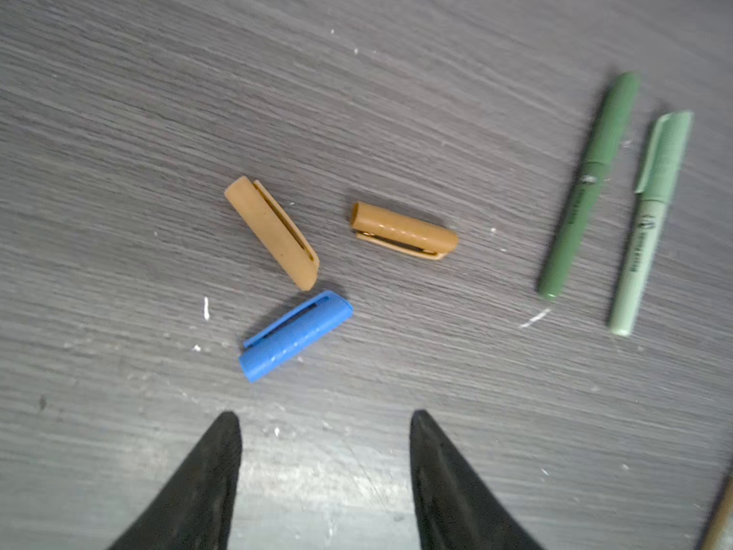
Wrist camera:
To push the blue pen cap seen at <320, 314> toward the pale green pen seen at <662, 167>, which side of the blue pen cap seen at <320, 314> does my hand go on, left or right, from the camera's view?
Options: right | left
Answer: left
Suppose I mirror this picture across its horizontal axis. Would the pale green pen seen at <662, 167> then appear on the right or left?
Options: left | right
Answer: right
One person says the dark green pen seen at <620, 100> is left of the blue pen cap seen at <320, 314> in the camera view; another says right. Which word did the mistaken person use: left or right?
Options: right | left
Answer: left
Hand placement for shoving the dark green pen seen at <620, 100> toward the gripper: right or left side of it, from the camera's view?
Options: right | left
Answer: right
If you convert top-origin pixel y to y-up coordinates using y' = height - y, which has the smaller y', the blue pen cap seen at <320, 314> or the pale green pen seen at <662, 167>?
Options: the blue pen cap | the pale green pen
Answer: the blue pen cap
